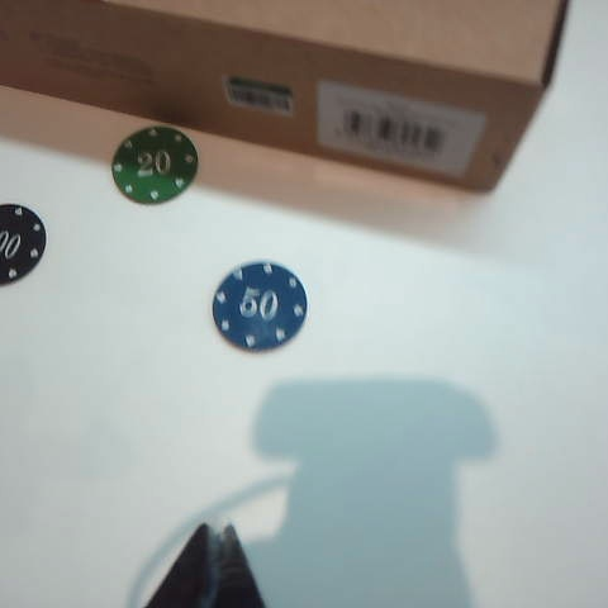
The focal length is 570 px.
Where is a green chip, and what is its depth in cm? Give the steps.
Position in the image: (156, 158)
Edges: (125, 194), (184, 135)
Size in pixels = √((184 − 125)² + (194 − 135)²) = 83 px
Physical size ≈ 3.8 cm
Distance = focal length × physical size ÷ size in pixels = 570 × 3.8 ÷ 83 = 26.1 cm
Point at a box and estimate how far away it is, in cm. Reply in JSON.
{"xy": [418, 88], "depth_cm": 19.4}
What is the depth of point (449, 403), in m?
0.215
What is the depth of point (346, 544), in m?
0.203
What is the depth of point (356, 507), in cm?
20.7
